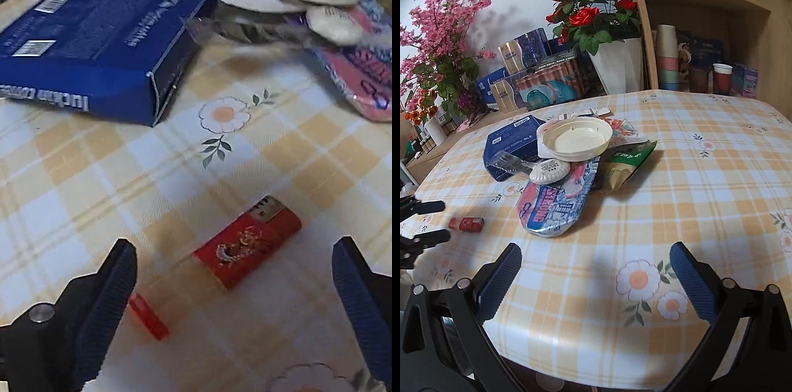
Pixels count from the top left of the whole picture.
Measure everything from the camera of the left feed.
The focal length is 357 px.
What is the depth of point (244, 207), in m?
0.176
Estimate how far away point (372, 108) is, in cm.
19.3
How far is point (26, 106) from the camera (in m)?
0.232
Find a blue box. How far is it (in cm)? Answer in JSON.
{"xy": [95, 55], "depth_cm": 19.6}
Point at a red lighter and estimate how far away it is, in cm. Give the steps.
Pixel: (245, 248)
Edges: (202, 246), (232, 288)
Span in the image = √((232 − 202)² + (288 − 246)²) = 52 px
True span ≈ 2.3 cm
Distance from the camera = focal length × true span ÷ span in the image = 357 × 2.3 ÷ 52 = 15.8 cm
